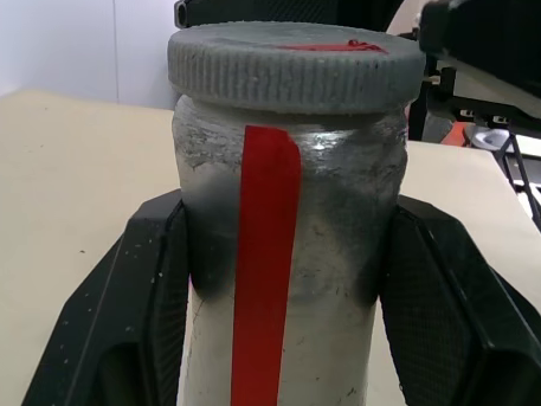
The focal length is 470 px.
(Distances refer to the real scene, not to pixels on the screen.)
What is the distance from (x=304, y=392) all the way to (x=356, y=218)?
3.5 centimetres

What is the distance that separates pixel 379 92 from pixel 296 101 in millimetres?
13

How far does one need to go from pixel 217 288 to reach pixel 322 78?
1.59 inches

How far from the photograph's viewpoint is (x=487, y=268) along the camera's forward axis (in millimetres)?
69

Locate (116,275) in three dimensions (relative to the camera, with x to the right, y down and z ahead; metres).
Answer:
(-0.022, 0.010, 0.067)

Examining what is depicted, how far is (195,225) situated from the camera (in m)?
0.08

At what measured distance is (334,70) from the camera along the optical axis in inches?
2.49

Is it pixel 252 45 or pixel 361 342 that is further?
pixel 361 342

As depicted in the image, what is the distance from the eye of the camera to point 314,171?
0.226 ft

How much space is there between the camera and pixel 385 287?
9.0 cm

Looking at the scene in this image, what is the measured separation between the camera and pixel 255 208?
7.3cm

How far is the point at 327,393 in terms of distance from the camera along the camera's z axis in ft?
0.29

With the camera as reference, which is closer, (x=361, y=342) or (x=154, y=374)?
(x=154, y=374)

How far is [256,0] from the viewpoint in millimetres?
118

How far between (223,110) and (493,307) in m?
0.05

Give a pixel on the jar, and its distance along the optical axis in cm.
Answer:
[284, 281], 7.7 cm

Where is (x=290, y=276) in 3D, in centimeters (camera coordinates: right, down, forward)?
(0.3, 1.2, 7.7)
